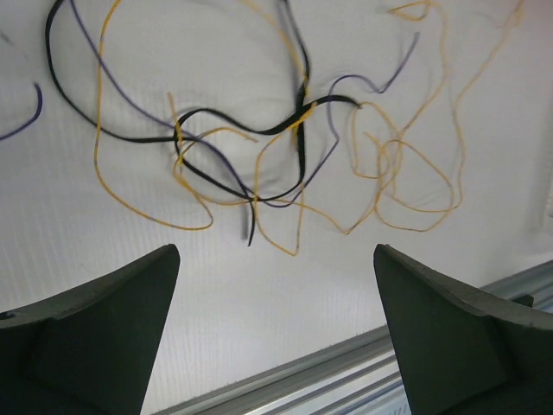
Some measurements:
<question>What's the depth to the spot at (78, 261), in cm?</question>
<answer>roughly 21.8 cm</answer>
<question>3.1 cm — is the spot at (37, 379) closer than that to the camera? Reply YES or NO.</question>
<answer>NO</answer>
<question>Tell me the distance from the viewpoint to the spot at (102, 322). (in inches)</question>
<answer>roughly 3.4 in</answer>
